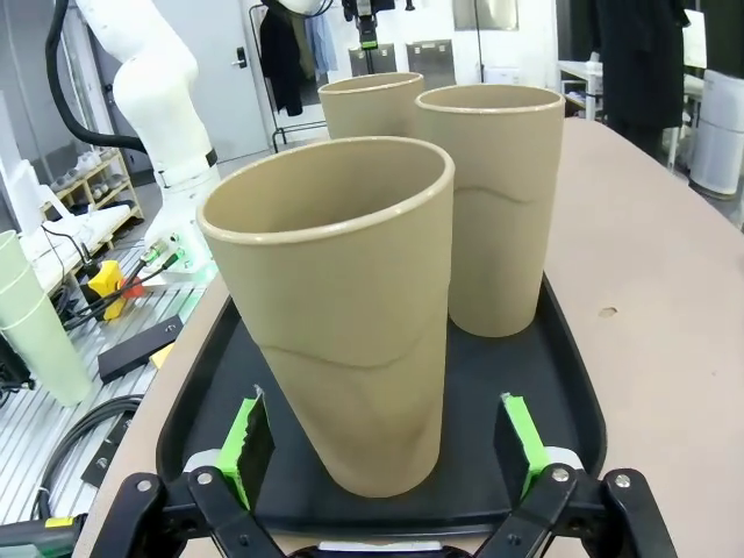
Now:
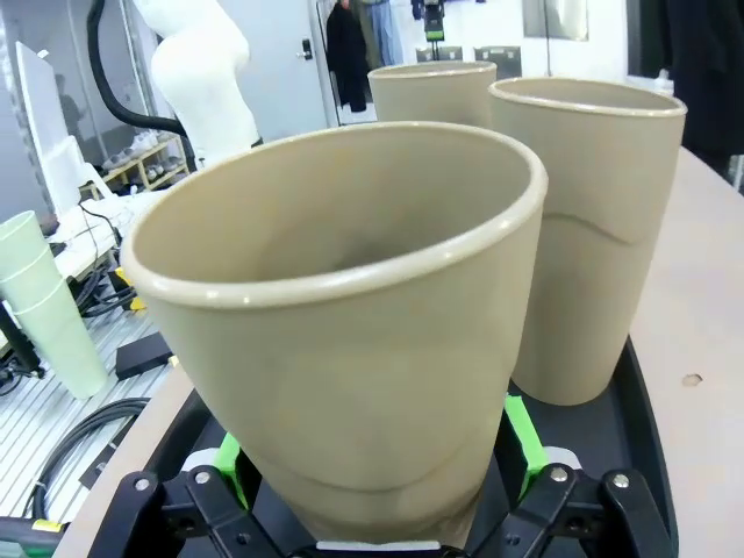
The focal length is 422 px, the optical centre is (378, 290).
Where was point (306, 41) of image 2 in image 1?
[240, 49]
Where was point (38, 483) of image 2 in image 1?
[41, 488]
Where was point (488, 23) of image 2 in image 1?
[420, 21]
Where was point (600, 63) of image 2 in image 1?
[531, 50]
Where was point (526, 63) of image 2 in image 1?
[457, 55]
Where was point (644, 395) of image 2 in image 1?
[563, 323]
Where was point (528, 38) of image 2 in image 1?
[459, 31]
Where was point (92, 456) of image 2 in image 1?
[90, 455]
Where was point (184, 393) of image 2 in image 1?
[185, 369]
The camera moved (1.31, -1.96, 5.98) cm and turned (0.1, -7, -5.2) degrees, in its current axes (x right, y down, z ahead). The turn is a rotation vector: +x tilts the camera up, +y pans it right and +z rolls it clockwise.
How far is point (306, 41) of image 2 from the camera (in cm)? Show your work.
In image 1: (240, 49)
Lens distortion: too large to triangulate
Depth ~ 334.2 cm
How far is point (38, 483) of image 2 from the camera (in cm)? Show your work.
In image 1: (41, 488)
Lens distortion: too large to triangulate
Depth ~ 33.5 cm
